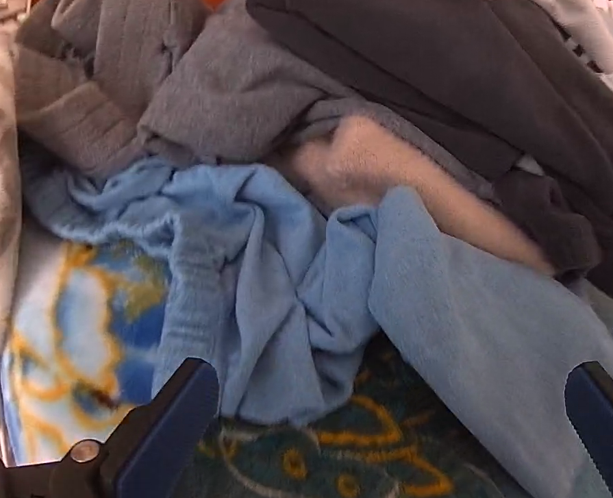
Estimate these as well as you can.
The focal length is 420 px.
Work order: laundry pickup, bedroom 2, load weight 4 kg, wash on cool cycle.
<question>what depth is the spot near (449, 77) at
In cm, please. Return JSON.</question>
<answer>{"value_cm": 17.9}</answer>
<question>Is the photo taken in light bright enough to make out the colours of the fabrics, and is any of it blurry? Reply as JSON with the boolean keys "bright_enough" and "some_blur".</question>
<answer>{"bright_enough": true, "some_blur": true}</answer>
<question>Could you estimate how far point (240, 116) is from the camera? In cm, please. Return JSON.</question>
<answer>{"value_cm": 21.6}</answer>
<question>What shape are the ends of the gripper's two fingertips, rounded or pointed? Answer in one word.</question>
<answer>Rounded</answer>
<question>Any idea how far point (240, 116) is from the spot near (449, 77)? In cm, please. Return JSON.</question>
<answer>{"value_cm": 10.9}</answer>
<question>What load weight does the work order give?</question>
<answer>4 kg</answer>
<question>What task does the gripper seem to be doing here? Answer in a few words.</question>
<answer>Picking up or sorting clothes</answer>
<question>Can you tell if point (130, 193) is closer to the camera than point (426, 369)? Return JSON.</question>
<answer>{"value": false}</answer>
